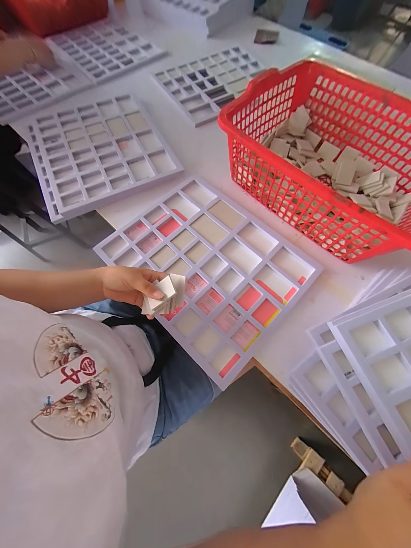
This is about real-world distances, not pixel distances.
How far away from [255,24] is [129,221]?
62.98 inches

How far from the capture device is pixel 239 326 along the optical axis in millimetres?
392

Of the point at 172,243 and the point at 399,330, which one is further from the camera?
the point at 172,243

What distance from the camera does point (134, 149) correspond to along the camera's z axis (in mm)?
578

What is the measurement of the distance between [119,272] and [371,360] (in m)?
0.408

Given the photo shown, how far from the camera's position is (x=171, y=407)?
39.3 cm

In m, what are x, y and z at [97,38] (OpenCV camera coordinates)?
(-0.580, -1.268, 1.011)

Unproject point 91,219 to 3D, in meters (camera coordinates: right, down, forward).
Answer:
(-0.882, -0.424, 1.456)

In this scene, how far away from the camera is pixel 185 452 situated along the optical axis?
1.067 m

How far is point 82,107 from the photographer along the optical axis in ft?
2.296

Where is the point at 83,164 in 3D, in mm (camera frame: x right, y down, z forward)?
(-357, -322, 550)

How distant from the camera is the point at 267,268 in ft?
1.452

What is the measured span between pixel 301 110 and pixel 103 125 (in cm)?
61.5

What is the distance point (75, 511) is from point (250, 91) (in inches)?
27.25

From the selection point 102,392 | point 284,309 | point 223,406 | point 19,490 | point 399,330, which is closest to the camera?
point 19,490

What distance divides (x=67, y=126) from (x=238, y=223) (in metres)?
0.687

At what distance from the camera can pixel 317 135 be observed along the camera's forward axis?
1.870ft

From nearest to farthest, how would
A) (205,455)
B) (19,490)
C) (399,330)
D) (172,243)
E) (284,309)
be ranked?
1. (19,490)
2. (399,330)
3. (284,309)
4. (172,243)
5. (205,455)

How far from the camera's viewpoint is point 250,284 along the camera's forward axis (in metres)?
0.426

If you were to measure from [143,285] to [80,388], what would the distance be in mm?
152

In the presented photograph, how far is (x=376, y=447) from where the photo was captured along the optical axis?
0.252m

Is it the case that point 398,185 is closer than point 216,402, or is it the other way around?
point 398,185

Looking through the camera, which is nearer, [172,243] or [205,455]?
[172,243]
